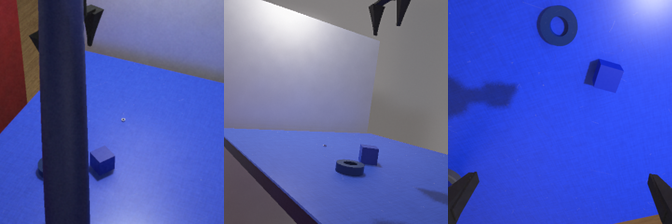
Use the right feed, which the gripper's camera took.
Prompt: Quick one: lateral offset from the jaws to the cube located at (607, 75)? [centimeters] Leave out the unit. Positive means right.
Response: 5.7

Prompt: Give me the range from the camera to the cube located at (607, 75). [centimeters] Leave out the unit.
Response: 39.5

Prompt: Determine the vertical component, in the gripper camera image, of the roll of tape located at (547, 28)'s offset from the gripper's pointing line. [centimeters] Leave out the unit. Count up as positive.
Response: 5.8

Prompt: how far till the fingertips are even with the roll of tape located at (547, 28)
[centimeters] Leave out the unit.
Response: 30.4

